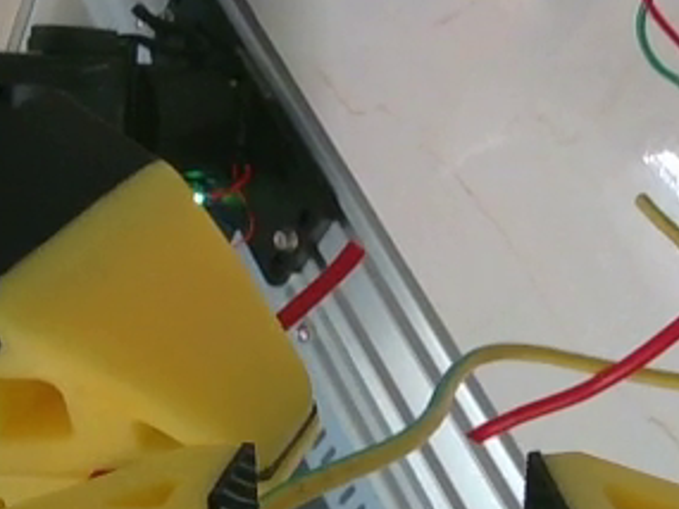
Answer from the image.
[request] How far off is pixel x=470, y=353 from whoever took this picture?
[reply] approximately 40.1 cm
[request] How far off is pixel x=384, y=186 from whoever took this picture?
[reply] approximately 44.4 cm
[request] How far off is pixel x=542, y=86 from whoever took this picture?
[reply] approximately 36.4 cm
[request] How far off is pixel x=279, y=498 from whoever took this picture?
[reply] approximately 11.8 cm
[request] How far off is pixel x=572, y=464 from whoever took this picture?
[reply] approximately 8.7 cm
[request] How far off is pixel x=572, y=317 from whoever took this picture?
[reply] approximately 36.4 cm
